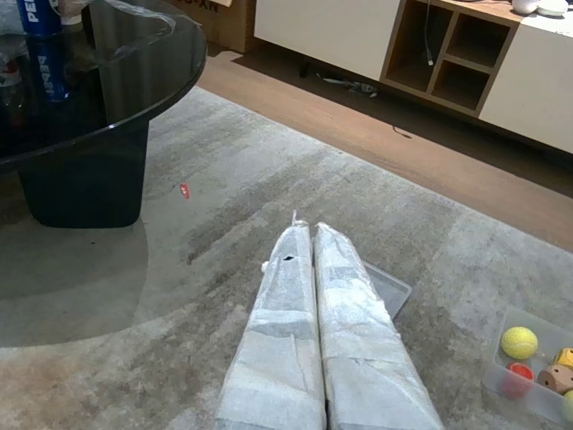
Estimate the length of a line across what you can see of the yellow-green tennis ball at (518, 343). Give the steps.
Physical size ≈ 6.9 cm
Endpoints: (501, 343), (537, 343)
Apparent size = 537 - 501 = 36 px
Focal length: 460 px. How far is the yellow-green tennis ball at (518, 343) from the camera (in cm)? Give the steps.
Depth = focal length × physical size / apparent size = 460 × 6.9 / 36 = 88.2 cm
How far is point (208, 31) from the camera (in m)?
2.08
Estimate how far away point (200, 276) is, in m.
1.03
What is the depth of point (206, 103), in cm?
166.6
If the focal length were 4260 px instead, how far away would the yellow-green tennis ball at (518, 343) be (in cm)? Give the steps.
Depth = focal length × physical size / apparent size = 4260 × 6.9 / 36 = 816.5 cm
